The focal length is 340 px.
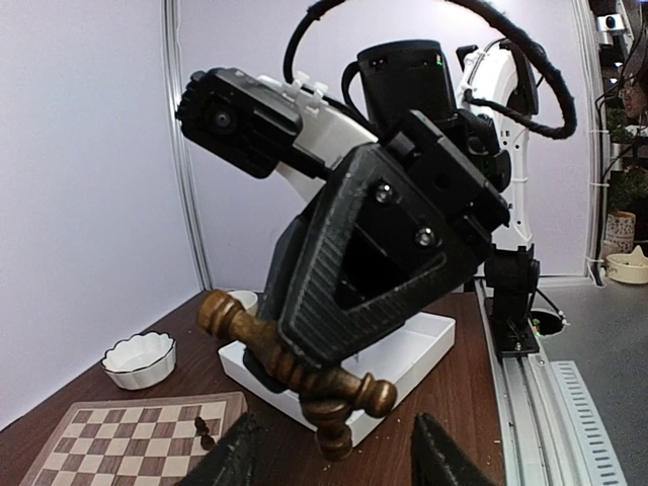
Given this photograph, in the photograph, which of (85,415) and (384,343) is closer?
(85,415)

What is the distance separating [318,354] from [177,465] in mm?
335

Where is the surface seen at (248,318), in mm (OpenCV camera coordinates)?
(-23, 18, 90)

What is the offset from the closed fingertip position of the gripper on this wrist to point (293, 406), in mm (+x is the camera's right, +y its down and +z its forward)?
(-49, 129, 283)

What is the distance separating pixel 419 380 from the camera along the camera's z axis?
428 mm

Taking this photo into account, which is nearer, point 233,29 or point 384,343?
point 384,343

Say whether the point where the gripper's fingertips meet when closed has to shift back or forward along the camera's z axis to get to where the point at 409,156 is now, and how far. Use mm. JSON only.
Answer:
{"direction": "forward", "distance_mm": 40}

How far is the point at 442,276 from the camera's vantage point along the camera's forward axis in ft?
0.373

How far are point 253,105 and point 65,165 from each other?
0.652 meters

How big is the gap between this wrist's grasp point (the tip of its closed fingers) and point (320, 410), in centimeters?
1.5

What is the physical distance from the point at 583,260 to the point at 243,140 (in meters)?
0.797

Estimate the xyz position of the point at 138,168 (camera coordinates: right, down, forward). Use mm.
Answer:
(-477, -207, 724)

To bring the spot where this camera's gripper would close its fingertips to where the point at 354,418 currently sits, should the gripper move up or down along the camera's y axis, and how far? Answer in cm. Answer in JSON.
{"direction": "down", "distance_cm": 12.1}

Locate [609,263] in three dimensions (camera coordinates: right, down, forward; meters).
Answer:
(0.628, 0.024, 0.603)

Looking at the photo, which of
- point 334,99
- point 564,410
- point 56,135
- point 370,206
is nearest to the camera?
point 370,206

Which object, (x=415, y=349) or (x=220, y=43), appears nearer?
(x=415, y=349)

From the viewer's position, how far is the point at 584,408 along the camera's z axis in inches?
11.98

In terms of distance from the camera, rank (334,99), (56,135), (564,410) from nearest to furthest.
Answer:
(334,99), (564,410), (56,135)

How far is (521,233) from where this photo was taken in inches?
17.65

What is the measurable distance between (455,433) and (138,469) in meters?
0.355

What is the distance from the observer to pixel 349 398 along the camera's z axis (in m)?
0.085

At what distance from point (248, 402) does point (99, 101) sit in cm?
70.3

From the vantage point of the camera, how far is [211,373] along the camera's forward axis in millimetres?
507

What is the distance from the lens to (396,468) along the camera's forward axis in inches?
11.81

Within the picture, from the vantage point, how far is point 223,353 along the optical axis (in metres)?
0.496

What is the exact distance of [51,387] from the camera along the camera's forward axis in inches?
17.97

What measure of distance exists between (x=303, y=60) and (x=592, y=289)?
823 mm
